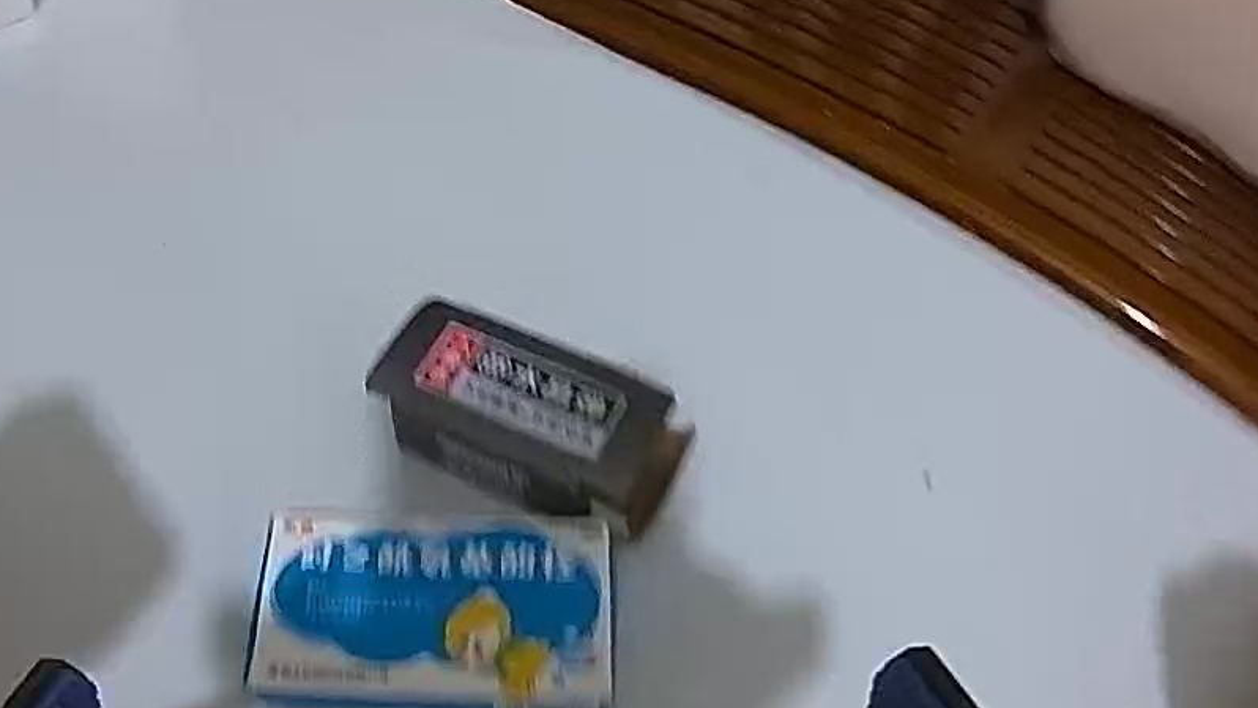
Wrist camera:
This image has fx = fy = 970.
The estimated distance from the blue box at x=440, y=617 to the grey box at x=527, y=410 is 0.08 metres.
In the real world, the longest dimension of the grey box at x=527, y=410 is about 0.11 metres.
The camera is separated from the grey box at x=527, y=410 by 0.32 metres.
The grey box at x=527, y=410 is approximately 0.06 metres in width.
